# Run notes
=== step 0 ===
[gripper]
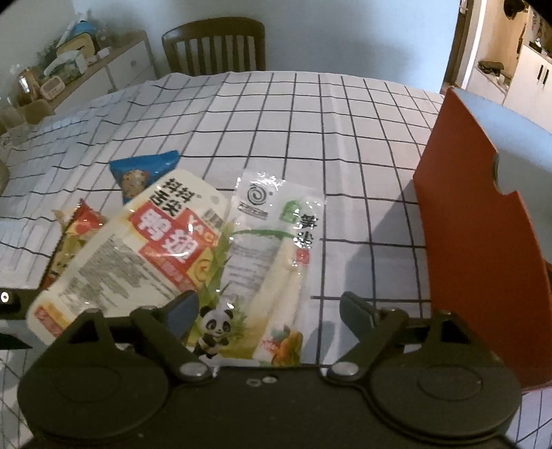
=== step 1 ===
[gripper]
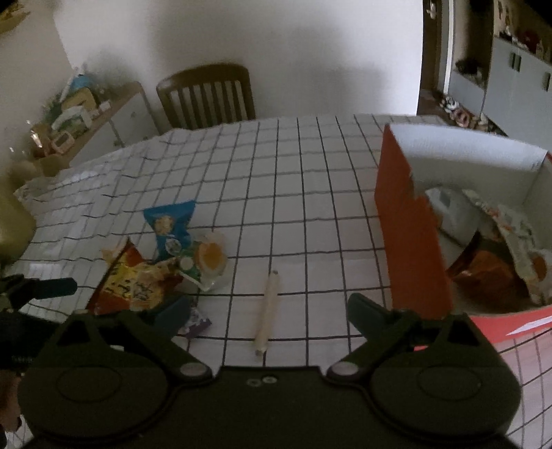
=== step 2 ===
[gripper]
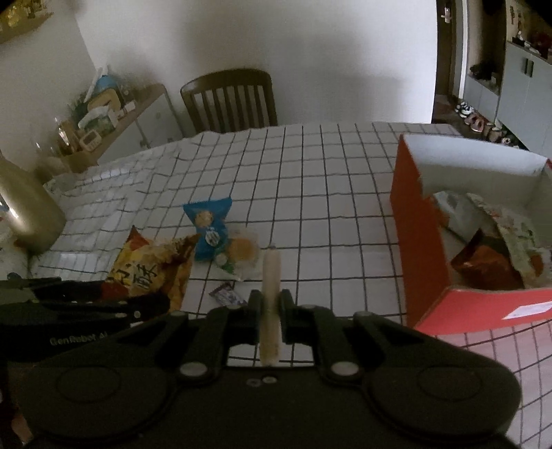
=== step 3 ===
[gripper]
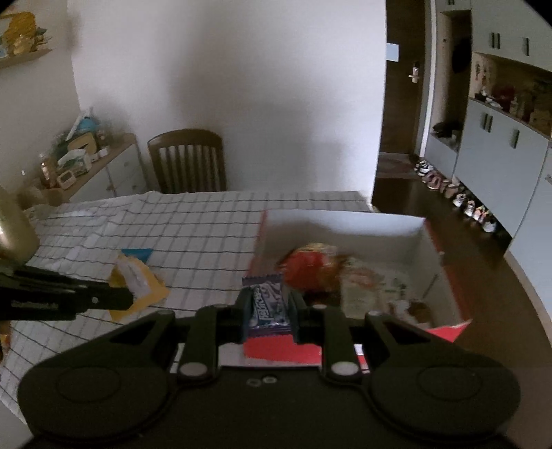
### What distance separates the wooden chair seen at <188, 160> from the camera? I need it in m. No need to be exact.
1.23 m.

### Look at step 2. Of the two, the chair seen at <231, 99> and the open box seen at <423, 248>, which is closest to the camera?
The open box.

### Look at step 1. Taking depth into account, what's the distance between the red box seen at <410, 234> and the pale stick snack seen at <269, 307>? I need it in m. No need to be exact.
0.14 m.

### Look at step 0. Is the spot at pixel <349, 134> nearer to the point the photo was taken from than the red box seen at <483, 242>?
No.

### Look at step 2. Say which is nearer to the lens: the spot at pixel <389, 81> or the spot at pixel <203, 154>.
The spot at pixel <203, 154>.

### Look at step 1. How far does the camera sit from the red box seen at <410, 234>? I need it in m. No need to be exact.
0.18 m.

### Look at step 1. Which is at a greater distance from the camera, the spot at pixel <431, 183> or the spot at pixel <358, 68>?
The spot at pixel <358, 68>.

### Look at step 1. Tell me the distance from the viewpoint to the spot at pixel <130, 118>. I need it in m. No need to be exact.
0.87 m.

